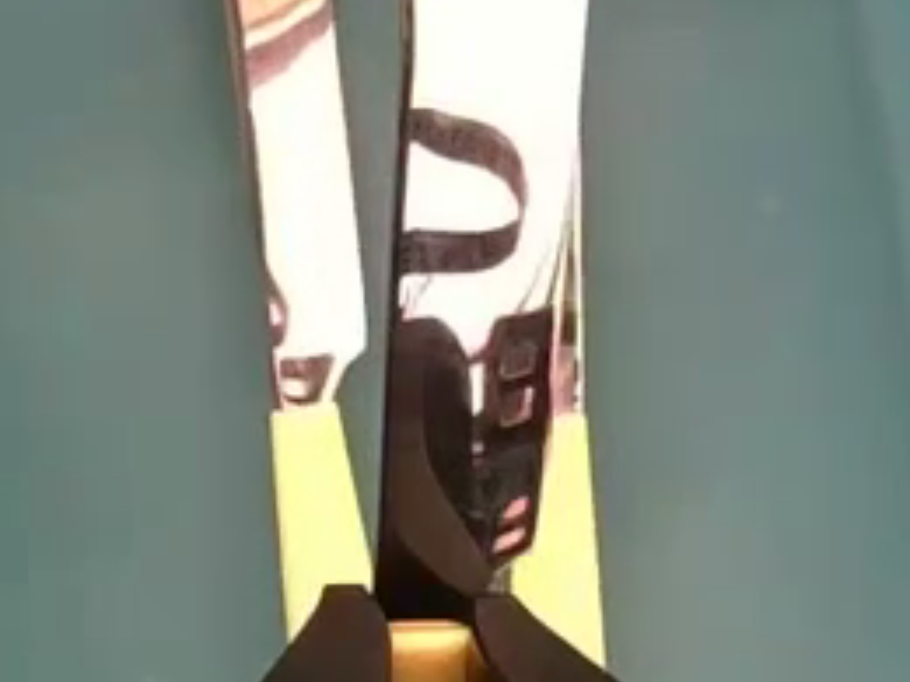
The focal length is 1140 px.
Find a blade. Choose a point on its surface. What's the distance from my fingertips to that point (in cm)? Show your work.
Where the fingertips would meet: pixel (423, 639), depth ≈ 11.0 cm
Blade: pixel (467, 361), depth ≈ 10.3 cm
Forward = object depth - fingertip depth = 10.3 - 11.0 = -0.7 cm
Right of the fingertips ≈ 0.3 cm
Down from the fingertips ≈ -2.6 cm
Total distance = sqrt(forward^2 + right^2 + down^2) = sqrt((-0.7)^2 + 0.3^2 + (-2.6)^2) = 2.7 cm
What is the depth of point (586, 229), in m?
0.178
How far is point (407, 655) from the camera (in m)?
0.092
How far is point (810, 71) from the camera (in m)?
0.173
